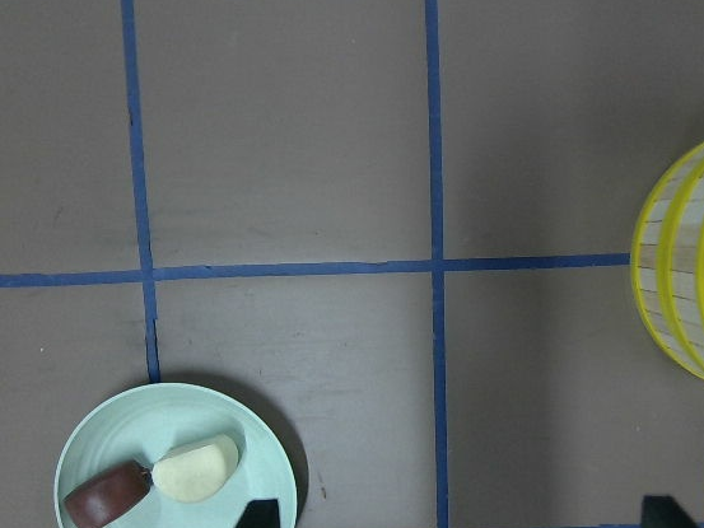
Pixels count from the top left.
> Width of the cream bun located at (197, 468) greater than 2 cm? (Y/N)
Y
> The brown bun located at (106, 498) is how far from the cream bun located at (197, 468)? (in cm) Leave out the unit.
7.7
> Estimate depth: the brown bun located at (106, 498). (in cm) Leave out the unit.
46.7
